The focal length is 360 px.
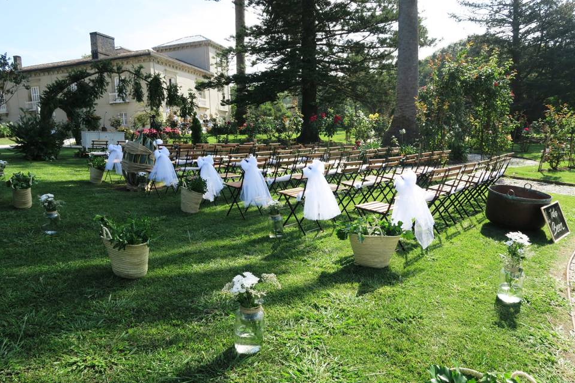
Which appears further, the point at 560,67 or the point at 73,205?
the point at 560,67

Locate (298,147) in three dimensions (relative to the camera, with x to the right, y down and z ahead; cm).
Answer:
(39, -158, 1295)

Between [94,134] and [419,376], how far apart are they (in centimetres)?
1819

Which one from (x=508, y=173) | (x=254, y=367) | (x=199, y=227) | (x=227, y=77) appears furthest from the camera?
(x=227, y=77)

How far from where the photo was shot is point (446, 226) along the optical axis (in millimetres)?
5744

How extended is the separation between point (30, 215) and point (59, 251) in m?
2.15

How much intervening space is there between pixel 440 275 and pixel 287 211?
10.5ft

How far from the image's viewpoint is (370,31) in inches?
708

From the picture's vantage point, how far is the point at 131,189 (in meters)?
8.26

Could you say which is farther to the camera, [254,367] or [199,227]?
[199,227]

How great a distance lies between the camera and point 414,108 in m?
14.1

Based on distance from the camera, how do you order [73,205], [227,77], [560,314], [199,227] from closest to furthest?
[560,314], [199,227], [73,205], [227,77]

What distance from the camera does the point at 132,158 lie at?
7714 millimetres

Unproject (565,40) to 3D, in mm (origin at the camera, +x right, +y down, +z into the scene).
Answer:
(19643, -10695, 25337)

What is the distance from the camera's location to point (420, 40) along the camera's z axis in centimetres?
1787

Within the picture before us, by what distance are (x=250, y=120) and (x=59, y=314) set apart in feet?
58.7

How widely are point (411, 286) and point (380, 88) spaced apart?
679 inches

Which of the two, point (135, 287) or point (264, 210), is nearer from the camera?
point (135, 287)

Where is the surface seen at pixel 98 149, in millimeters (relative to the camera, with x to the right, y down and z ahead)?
(-8036, -1777, 15235)

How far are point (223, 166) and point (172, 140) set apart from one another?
497 inches

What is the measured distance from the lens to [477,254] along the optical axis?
461 centimetres

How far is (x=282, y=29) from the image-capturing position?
61.2ft

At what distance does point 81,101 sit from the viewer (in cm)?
1337
